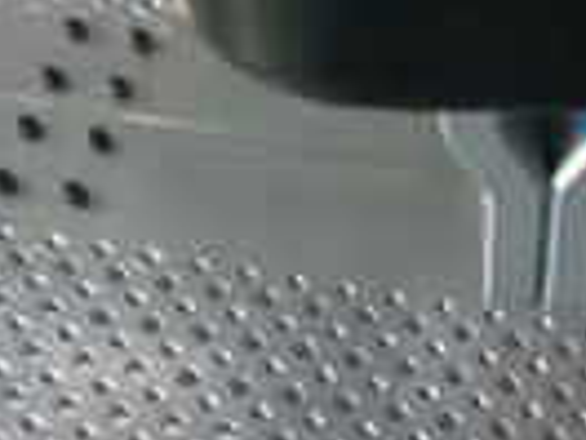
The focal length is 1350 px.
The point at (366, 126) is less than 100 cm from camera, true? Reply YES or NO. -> YES
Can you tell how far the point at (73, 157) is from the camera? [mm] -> 581 mm
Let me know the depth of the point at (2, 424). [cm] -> 50.7 cm
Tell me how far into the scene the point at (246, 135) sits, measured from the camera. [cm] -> 58.8 cm
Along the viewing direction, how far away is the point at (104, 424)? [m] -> 0.506 m
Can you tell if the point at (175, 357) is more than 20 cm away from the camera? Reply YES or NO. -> YES
